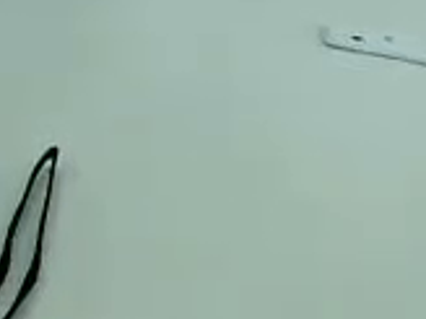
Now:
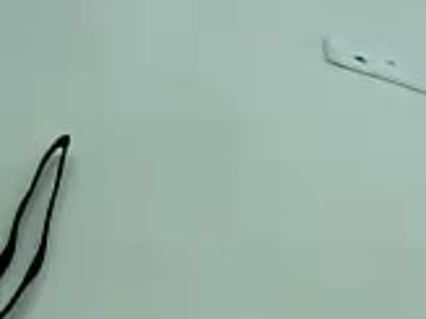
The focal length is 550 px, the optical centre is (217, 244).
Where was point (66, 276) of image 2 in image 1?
[64, 281]
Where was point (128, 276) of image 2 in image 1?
[125, 277]
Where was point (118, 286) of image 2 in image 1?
[114, 288]
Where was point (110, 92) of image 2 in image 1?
[106, 99]
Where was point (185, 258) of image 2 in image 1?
[183, 254]
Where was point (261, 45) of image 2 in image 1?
[260, 37]
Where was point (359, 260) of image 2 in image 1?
[366, 241]
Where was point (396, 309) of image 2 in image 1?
[407, 288]
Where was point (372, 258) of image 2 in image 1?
[380, 237]
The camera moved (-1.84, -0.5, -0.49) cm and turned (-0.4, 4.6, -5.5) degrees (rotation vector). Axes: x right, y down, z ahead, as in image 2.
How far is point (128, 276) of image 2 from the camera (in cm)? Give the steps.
Same point in image 1: (125, 277)
Lens distortion: small
With the camera's turn undone = (125, 277) rotated by (0.4, -4.6, 5.5) degrees = (76, 262)
Disparity in x = 76 - 128 = -52 px
Pixels from centre = 76 - 217 = -141 px
Depth = (focal length * move right - pixels from centre * move ahead) / disparity = (550 * (-1.84) - (-141) * (-0.49)) / (-52) = (-1012 - 69.09) / (-52) = -1081.09 / (-52) = 20.8 cm
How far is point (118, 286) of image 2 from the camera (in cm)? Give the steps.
Same point in image 1: (114, 288)
Lens distortion: small
With the camera's turn undone = (114, 288) rotated by (0.4, -4.6, 5.5) degrees = (64, 273)
Disparity in x = 64 - 118 = -54 px
Pixels from centre = 64 - 217 = -153 px
Depth = (focal length * move right - pixels from centre * move ahead) / disparity = (550 * (-1.84) - (-153) * (-0.49)) / (-54) = (-1012 - 74.97) / (-54) = -1086.97 / (-54) = 20.1 cm
